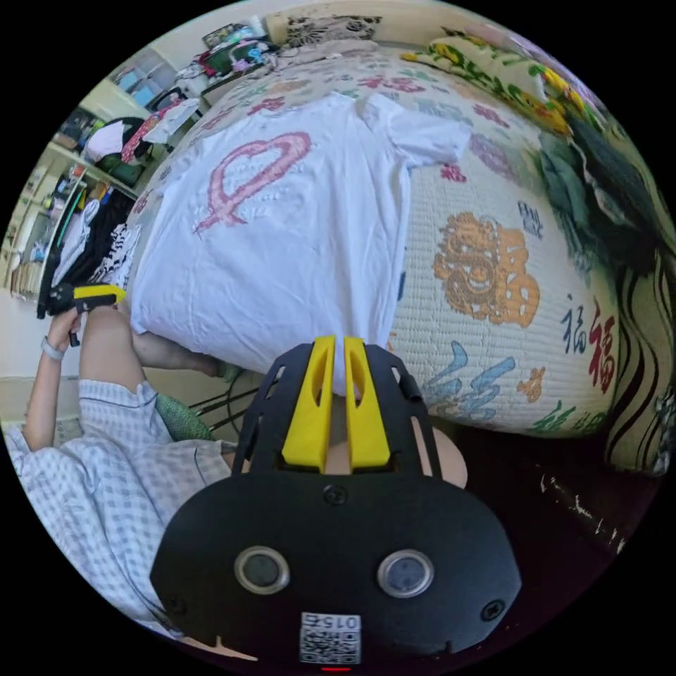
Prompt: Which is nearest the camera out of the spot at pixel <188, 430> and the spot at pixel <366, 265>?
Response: the spot at pixel <366, 265>

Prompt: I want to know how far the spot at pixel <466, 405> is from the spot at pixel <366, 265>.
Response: 0.28 m

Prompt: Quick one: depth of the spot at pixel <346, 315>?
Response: 0.29 m

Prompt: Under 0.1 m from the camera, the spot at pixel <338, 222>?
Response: no

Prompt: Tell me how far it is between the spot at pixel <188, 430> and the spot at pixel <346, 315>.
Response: 0.41 m

